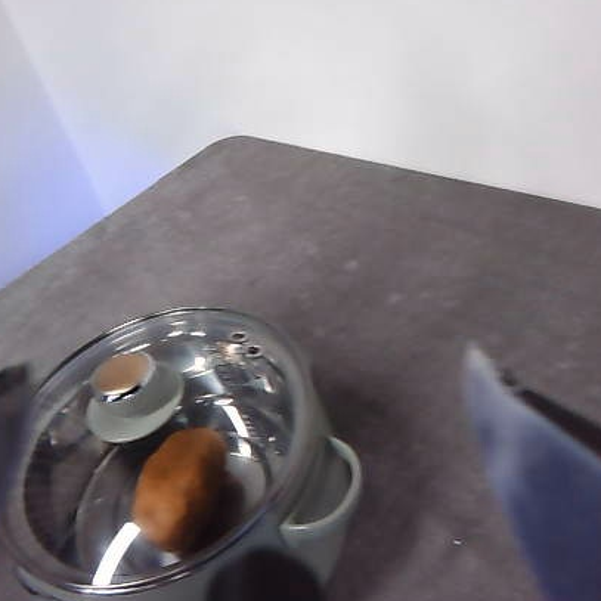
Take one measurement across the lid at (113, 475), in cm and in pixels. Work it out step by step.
Actual size ≈ 23.3 cm
Edges: (11, 546), (296, 349)
Apparent size = √((296 - 11)² + (546 - 349)²) = 346 px
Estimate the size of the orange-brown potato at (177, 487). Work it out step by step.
Actual size ≈ 8.6 cm
Edges: (163, 550), (192, 429)
Apparent size = √((192 - 163)² + (550 - 429)²) = 124 px
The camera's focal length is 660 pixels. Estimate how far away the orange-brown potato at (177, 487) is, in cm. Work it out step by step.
Distance = focal length · actual size / apparent size = 660 · 8.6 / 124 = 45.8 cm
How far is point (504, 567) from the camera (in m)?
0.469
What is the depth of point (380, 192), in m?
0.876
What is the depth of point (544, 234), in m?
0.726
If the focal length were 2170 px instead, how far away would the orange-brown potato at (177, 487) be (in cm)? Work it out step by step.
Distance = focal length · actual size / apparent size = 2170 · 8.6 / 124 = 150.5 cm
